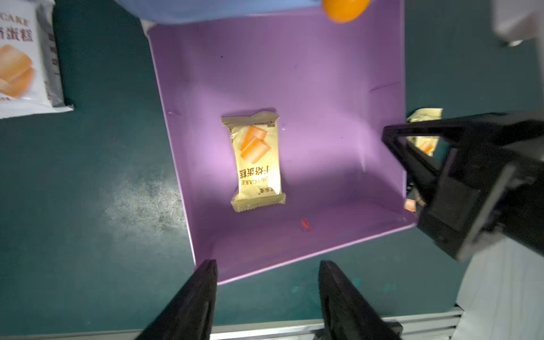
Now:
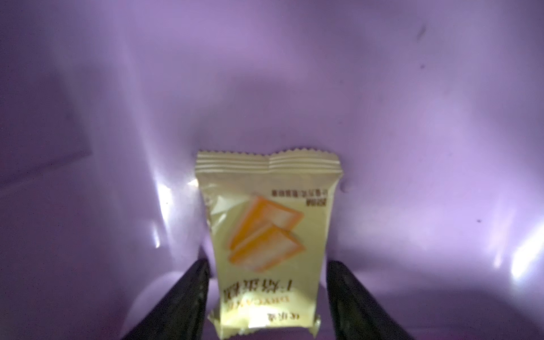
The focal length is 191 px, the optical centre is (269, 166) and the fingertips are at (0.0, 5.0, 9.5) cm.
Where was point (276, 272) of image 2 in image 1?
[261, 162]
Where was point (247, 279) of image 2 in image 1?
[249, 168]
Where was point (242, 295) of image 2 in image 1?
[247, 177]
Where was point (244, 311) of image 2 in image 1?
[248, 187]
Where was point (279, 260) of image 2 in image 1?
[261, 155]
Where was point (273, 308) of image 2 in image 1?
[261, 185]
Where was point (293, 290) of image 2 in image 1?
[269, 172]
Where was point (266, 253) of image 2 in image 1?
[255, 152]
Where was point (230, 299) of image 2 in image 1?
[242, 179]
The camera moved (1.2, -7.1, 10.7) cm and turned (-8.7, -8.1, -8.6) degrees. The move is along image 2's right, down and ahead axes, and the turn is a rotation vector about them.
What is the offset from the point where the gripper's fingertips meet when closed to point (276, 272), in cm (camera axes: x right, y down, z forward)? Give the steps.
In image 1: (261, 162)
Lens distortion: small
Corrected for the turn = (261, 162) rotated by (8.7, 8.1, 8.6) degrees = (291, 134)
Disparity in y = 134 - 272 = -138 px
Pixels from centre = 134 - 166 = -32 px
Depth = (focal length · move down - pixels from centre · move ahead) / disparity = (191 · (-7.1) - (-32) · 10.7) / (-138) = (-1356.1 - (-342.4)) / (-138) = -1013.7 / (-138) = 7.3 cm
Right of the camera ≈ 0.3 cm
Down from the camera ≈ 3.9 cm
From the fingertips = (right, down, depth) - fingertips = (0.3, 3.9, 7.3) - (0.0, 5.0, 9.5) = (0.3, -1.1, -2.2) cm
Between the fingers? no
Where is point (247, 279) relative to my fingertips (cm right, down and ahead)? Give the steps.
In image 1: (249, 168)
Lens distortion: small
Corrected for the turn = (249, 168) rotated by (8.7, 8.1, 8.6) degrees = (278, 138)
Disparity in y = 138 - 279 = -141 px
Pixels from centre = 138 - 166 = -28 px
Depth = (focal length · move down - pixels from centre · move ahead) / disparity = (191 · (-7.1) - (-28) · 10.7) / (-141) = (-1356.1 - (-299.6)) / (-141) = -1056.5 / (-141) = 7.5 cm
Right of the camera ≈ -0.9 cm
Down from the camera ≈ 4.2 cm
From the fingertips = (right, down, depth) - fingertips = (-0.9, 4.2, 7.5) - (0.0, 5.0, 9.5) = (-0.9, -0.8, -2.0) cm
Between the fingers? maybe
